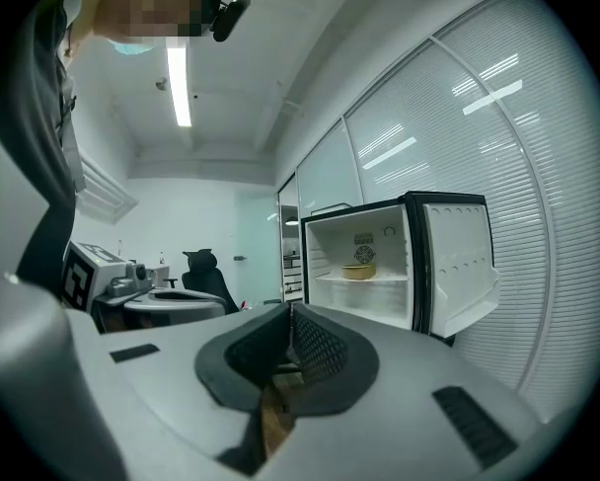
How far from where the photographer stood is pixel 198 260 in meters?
0.867

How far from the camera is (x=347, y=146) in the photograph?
4.054 feet

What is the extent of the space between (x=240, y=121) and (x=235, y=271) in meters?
2.590

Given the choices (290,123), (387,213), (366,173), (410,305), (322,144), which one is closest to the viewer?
(410,305)

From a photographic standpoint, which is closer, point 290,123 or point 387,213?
point 387,213

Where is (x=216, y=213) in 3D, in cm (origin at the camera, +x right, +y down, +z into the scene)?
(-143.6, -45.3, 233.3)

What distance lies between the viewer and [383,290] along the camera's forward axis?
61.7cm

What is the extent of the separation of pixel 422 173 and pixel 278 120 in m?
2.471

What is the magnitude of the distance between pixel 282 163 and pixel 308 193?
112.3 centimetres

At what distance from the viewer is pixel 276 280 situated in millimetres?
2703

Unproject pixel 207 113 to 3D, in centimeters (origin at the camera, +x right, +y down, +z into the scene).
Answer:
(-146.7, -203.1, 167.3)

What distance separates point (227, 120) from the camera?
1945 mm

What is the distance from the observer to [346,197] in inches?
51.67

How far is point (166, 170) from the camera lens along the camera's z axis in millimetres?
1936

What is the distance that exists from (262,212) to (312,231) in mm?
2264

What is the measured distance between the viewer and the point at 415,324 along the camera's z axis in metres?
0.357

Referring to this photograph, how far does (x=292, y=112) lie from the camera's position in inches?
75.22

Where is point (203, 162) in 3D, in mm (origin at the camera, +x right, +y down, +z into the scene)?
(-1797, -1451, 2279)

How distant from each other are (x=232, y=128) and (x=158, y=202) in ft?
6.035

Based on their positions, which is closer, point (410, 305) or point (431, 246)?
point (431, 246)

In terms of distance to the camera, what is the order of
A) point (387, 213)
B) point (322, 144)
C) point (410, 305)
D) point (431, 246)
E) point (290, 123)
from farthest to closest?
1. point (290, 123)
2. point (322, 144)
3. point (387, 213)
4. point (410, 305)
5. point (431, 246)

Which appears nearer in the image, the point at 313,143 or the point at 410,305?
the point at 410,305

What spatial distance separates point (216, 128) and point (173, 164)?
3.368 feet
